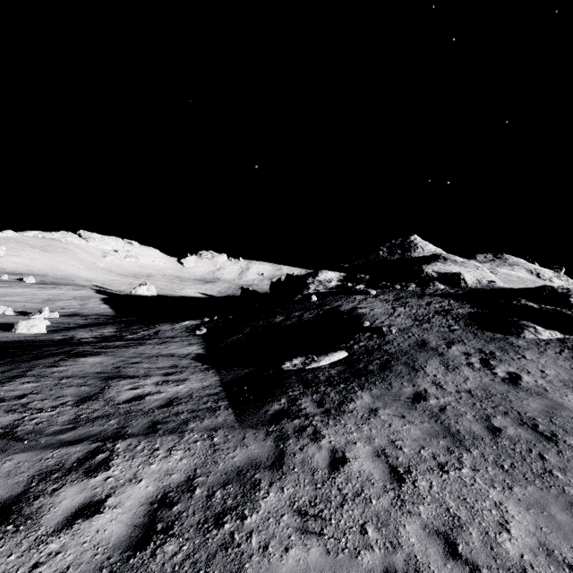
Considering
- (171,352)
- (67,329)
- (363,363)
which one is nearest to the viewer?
(363,363)

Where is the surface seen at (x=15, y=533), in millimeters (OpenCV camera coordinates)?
(-3611, 3289, 3820)

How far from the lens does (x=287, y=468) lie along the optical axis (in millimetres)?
5219

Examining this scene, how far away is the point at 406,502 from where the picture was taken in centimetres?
460

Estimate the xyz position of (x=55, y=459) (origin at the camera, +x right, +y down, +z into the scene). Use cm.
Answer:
(-408, 307, 507)

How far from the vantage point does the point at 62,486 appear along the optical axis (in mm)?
4562

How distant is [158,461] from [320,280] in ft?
93.9

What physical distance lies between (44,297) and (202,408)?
50.5 m

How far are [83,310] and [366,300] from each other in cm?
3812

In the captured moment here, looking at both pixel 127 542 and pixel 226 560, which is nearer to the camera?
pixel 226 560

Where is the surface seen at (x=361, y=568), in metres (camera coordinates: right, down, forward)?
(0.92, 3.48, 3.54)

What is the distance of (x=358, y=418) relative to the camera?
7160mm

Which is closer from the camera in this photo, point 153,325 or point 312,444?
point 312,444

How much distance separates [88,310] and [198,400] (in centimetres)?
4048

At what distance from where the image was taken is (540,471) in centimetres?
546

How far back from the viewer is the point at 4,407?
677cm

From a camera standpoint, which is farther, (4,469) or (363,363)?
(363,363)

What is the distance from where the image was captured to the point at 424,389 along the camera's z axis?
892 centimetres

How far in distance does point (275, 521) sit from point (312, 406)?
3705 mm

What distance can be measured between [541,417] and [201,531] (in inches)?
333

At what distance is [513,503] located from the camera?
470 centimetres

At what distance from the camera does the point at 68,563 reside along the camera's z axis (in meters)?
3.53

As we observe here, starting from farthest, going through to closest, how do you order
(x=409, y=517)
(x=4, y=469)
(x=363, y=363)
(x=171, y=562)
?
(x=363, y=363) → (x=4, y=469) → (x=409, y=517) → (x=171, y=562)
